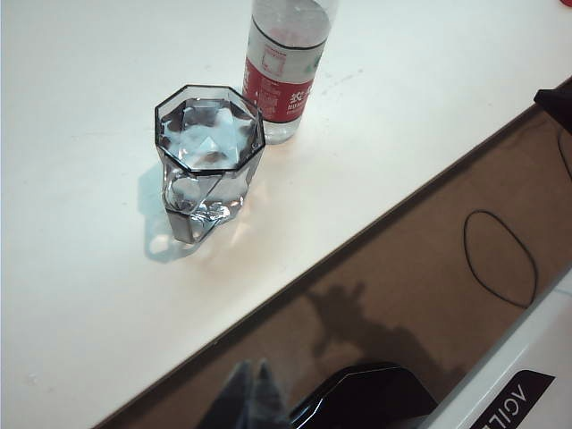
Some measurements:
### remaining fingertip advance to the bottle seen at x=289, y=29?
It's 0.269 meters.

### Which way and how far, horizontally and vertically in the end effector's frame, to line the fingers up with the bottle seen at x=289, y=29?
It's 0.003 meters to the right and 0.054 meters up in the gripper's frame.

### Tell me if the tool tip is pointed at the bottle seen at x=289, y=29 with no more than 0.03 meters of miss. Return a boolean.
False

